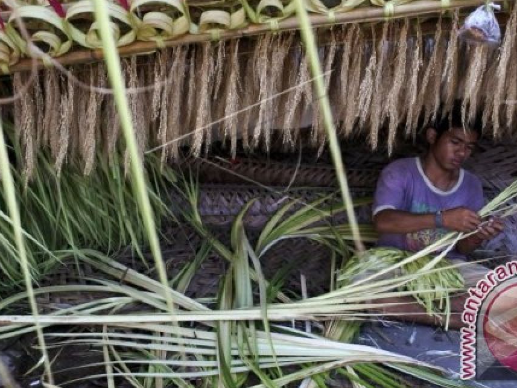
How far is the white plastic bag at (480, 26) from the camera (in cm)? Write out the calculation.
Opposite edges: (491, 2), (491, 45)
Physical span ≈ 6.8 cm
Span in pixels = 45 - 2 = 43 px
Focal length ≈ 590 px
Depth = focal length × physical span / span in pixels = 590 × 6.8 / 43 = 93.3 cm
